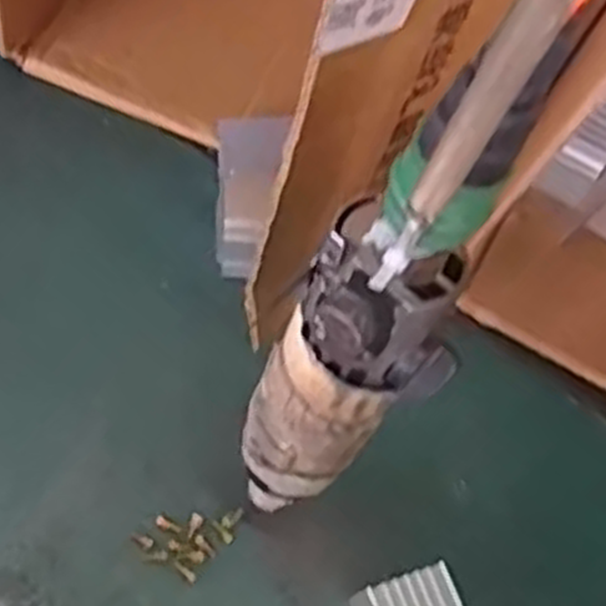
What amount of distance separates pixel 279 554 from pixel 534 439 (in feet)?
0.490

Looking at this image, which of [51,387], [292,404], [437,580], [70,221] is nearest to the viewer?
[292,404]

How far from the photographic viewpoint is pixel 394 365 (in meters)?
0.273

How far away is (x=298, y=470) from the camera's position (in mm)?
323

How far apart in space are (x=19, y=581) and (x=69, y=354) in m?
0.117

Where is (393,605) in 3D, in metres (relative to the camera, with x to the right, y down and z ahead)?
(0.040, 0.134, 0.394)

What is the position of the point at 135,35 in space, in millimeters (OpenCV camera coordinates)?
(-95, -147, 524)

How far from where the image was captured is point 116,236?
489 mm

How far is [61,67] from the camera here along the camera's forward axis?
0.513 metres

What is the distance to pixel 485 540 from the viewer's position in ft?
1.489

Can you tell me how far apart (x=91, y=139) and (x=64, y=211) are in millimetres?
49

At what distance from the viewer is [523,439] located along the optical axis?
479 mm

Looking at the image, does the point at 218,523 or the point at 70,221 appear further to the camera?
the point at 70,221

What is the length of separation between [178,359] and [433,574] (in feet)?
0.534

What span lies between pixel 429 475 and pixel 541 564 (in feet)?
0.228

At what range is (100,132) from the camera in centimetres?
51.4

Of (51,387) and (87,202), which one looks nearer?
(51,387)

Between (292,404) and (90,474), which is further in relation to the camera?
(90,474)

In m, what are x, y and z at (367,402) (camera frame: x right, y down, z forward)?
(0.020, 0.031, 0.286)

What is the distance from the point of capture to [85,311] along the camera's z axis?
0.463 metres

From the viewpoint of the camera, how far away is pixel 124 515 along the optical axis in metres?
0.412

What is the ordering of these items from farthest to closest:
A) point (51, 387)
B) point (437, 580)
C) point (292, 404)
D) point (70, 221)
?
point (70, 221) > point (51, 387) > point (437, 580) > point (292, 404)

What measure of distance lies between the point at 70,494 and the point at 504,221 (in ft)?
0.903
